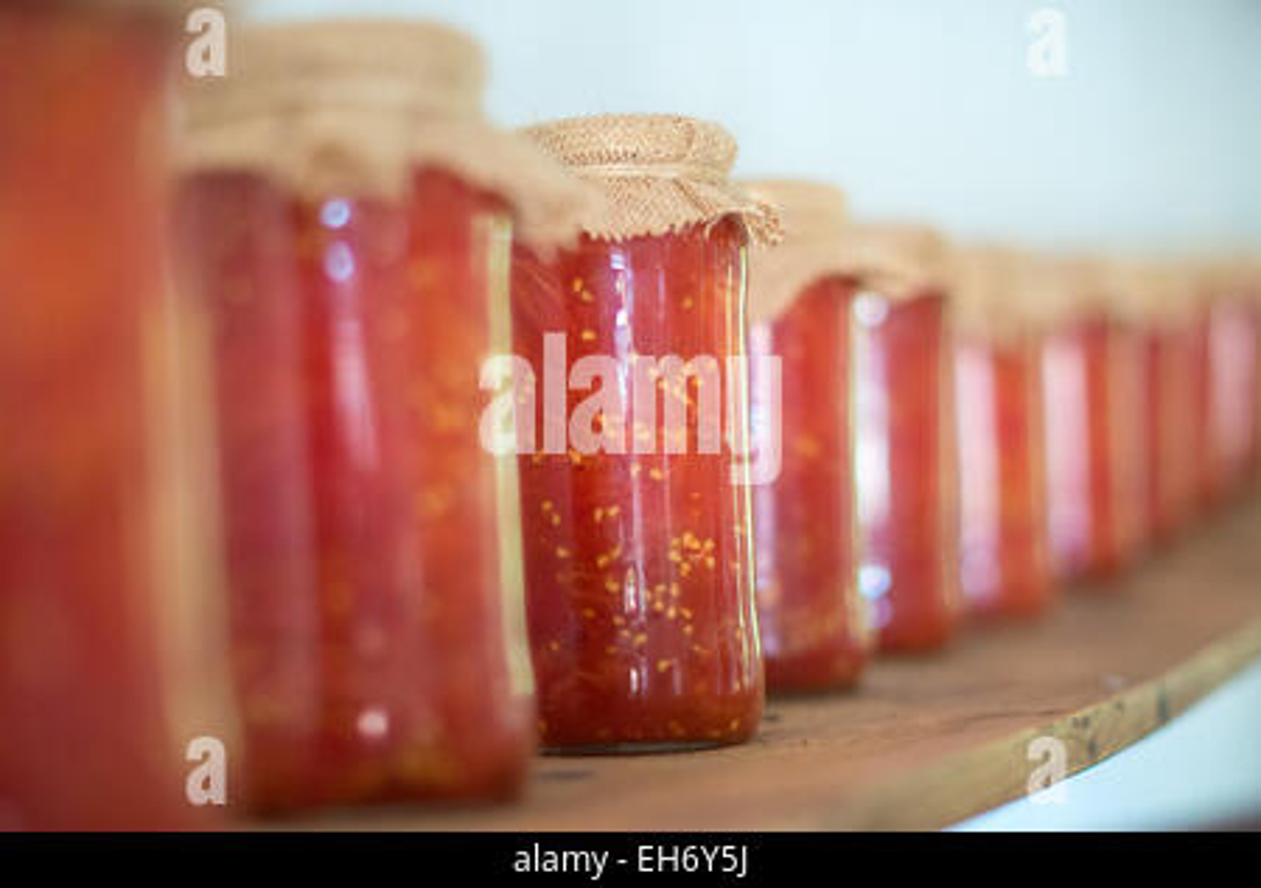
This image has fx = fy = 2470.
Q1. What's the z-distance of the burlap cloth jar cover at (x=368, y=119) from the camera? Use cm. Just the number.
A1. 51.7

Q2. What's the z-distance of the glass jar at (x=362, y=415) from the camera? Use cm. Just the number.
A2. 52.2

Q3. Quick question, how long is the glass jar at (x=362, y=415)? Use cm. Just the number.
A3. 16.4

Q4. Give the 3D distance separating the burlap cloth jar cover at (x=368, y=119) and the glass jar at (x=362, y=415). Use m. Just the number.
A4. 0.062

